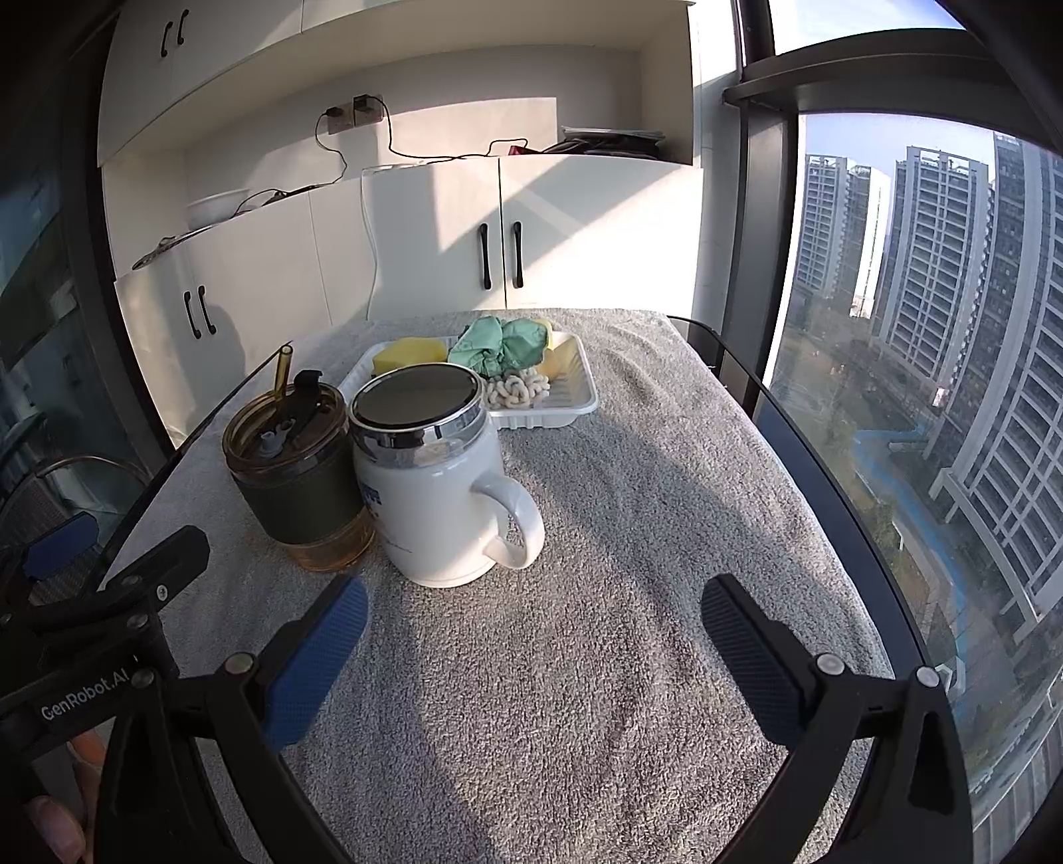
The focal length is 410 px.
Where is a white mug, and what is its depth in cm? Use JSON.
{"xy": [437, 490], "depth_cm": 20.3}
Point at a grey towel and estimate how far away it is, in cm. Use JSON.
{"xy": [559, 709], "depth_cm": 18.8}
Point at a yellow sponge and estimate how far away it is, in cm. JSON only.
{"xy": [407, 352], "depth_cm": 42.0}
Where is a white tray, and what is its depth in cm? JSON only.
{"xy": [573, 394], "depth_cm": 42.5}
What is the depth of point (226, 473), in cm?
34.7
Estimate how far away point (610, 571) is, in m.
0.258
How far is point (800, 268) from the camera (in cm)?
61.8
